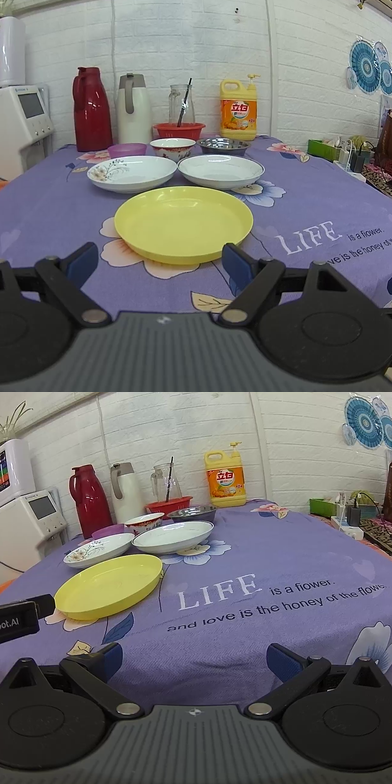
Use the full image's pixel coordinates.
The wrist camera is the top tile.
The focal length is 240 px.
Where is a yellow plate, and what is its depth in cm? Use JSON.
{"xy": [184, 224], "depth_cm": 32.2}
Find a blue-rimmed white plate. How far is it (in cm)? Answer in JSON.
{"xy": [221, 170], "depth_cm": 50.7}
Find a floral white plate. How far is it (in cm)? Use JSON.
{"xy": [131, 173], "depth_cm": 51.9}
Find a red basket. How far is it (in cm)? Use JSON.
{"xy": [179, 129], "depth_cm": 76.7}
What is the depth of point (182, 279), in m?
0.226
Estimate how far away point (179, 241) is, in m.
0.283
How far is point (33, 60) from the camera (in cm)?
80.3
